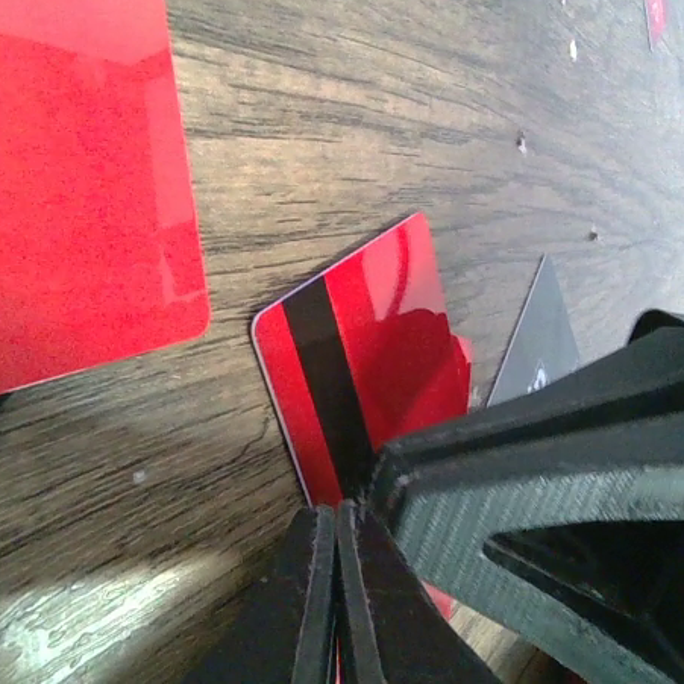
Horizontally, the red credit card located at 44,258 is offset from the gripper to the left.
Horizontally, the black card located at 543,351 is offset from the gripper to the right.
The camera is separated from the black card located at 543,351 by 18.6 cm.
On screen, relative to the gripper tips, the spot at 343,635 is lower.
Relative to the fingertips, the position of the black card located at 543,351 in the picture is higher.
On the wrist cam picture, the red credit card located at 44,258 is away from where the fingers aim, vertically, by 5.2 cm up.
